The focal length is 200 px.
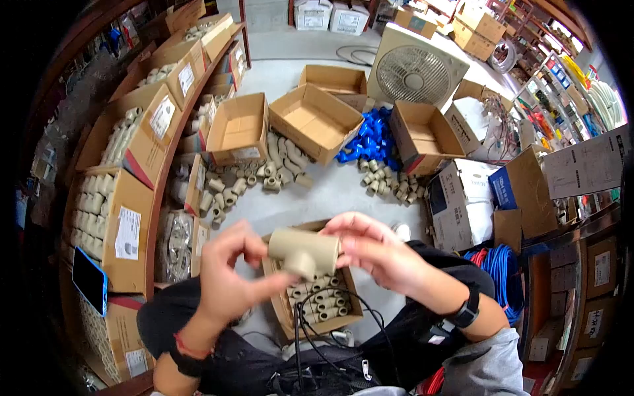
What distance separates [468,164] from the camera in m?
0.566

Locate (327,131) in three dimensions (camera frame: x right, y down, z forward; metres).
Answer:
(0.007, -0.253, 0.708)

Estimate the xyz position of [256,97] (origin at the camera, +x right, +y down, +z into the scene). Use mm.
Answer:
(-278, -415, 705)

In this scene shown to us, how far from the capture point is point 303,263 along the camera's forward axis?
16.0 centimetres

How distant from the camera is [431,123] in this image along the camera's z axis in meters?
0.769

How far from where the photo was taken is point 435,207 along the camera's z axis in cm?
67.3

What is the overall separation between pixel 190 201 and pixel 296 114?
1.611 ft

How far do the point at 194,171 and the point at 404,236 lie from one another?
74.9 cm

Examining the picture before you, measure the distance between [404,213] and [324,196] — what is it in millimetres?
311

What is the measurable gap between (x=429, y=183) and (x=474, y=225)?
267 mm

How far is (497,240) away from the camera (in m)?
0.471

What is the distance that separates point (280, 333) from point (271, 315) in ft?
0.224

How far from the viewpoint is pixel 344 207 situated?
71.0 centimetres

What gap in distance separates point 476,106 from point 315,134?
0.672m

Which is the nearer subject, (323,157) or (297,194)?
(323,157)

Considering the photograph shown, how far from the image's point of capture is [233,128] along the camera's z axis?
733 mm

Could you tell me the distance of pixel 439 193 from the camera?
0.654m

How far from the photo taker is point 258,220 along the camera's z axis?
2.213 ft

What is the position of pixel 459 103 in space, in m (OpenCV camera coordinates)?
(0.557, -0.406, 0.639)
